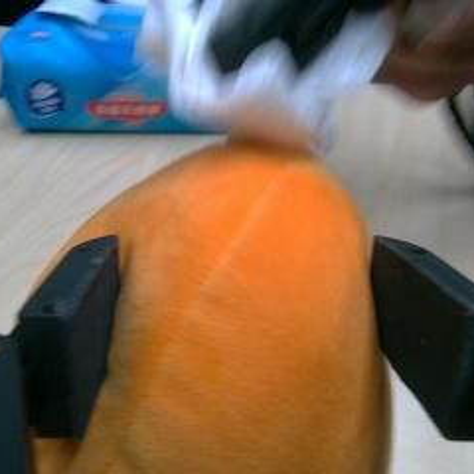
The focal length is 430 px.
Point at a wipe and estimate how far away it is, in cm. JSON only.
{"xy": [269, 97], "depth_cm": 10.1}
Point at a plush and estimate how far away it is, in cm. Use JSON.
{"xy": [243, 390], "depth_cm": 7.4}
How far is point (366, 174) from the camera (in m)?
0.295
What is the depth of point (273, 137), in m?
0.105
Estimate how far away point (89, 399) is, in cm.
7.4
